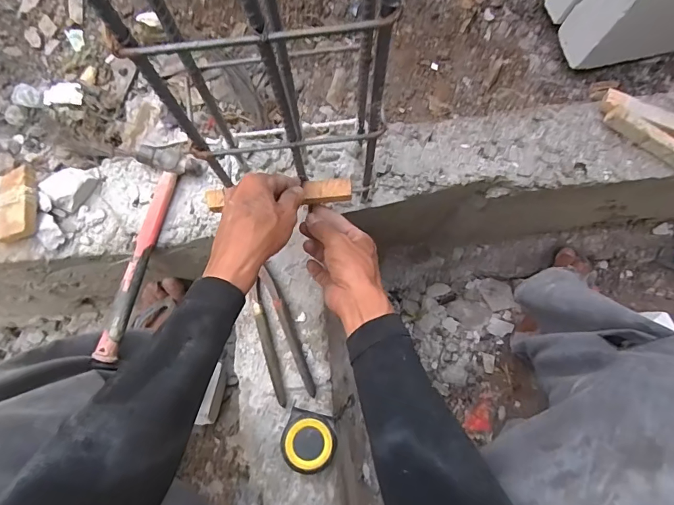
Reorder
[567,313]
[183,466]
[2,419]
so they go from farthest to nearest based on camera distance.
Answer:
[183,466]
[567,313]
[2,419]

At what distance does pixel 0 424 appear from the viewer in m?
0.33

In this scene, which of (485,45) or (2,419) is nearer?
(2,419)

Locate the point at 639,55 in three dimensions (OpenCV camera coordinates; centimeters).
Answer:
(58.4, -38.0, 81.4)

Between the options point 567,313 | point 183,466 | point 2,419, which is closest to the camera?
point 2,419

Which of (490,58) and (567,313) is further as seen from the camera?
(490,58)

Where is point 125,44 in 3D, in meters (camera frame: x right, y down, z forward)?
(-0.136, -0.133, 0.270)

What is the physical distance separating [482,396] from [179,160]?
70.3 cm

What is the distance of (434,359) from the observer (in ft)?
2.88

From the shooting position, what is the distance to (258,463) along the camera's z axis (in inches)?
21.63

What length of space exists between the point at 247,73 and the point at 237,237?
0.58 metres

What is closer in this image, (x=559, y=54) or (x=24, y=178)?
(x=24, y=178)

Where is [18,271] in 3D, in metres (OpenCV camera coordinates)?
(-0.494, 0.029, 0.654)

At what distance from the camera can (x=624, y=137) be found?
0.61m

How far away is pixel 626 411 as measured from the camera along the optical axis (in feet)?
1.17

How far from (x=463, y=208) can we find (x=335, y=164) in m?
0.23

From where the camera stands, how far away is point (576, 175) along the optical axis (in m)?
0.62

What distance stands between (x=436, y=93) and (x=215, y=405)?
750mm

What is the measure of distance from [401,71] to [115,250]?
639 mm

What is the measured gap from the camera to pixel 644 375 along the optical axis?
367 millimetres

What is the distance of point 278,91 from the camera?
33.4cm

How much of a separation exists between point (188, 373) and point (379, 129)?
28.2cm

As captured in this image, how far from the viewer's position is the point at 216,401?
775 millimetres
